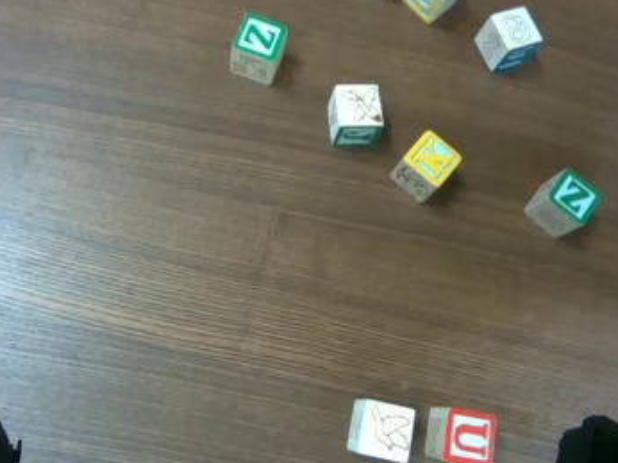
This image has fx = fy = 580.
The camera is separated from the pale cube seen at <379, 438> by 13 inches.
